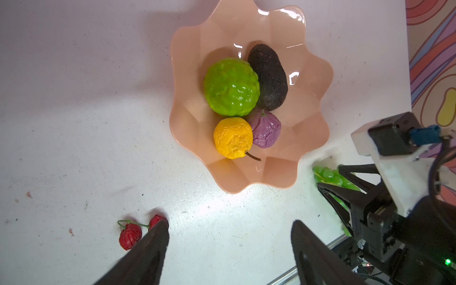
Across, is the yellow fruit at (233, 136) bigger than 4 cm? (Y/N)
Y

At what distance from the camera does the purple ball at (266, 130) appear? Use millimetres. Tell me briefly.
The purple ball at (266, 130) lies at roughly 226 mm from the camera.

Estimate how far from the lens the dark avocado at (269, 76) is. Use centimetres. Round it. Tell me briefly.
Measured from the camera, the dark avocado at (269, 76) is 22 cm away.

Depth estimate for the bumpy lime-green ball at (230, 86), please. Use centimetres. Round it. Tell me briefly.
The camera is separated from the bumpy lime-green ball at (230, 86) by 19 cm.

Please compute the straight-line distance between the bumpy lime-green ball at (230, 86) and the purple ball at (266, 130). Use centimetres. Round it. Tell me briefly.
The bumpy lime-green ball at (230, 86) and the purple ball at (266, 130) are 8 cm apart.

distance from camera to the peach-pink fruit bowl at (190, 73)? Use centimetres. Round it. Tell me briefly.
From the lens, the peach-pink fruit bowl at (190, 73) is about 21 cm away.

